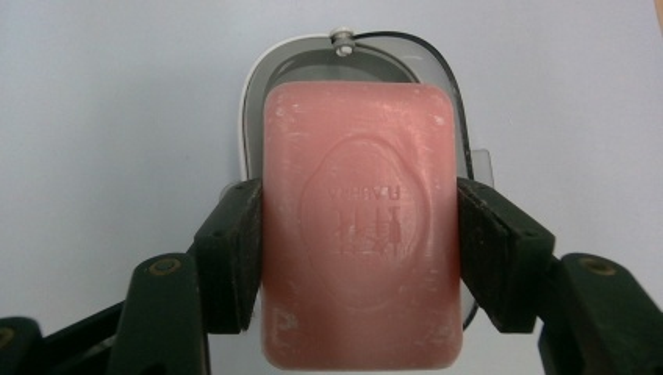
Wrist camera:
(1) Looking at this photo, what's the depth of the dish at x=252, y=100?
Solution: That's 6.8 inches.
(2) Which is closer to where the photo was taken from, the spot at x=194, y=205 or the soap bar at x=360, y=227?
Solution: Should be the soap bar at x=360, y=227.
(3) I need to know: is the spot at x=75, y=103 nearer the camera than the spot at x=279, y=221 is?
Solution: no
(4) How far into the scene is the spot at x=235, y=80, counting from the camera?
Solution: The depth is 7.0 inches.
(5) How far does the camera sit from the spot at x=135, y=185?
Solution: Its depth is about 6.6 inches.
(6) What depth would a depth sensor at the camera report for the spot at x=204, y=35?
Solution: Maybe 7.0 inches.
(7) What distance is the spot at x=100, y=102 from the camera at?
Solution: Close to 6.6 inches.
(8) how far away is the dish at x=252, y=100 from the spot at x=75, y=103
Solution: Around 3.4 inches, point to point.
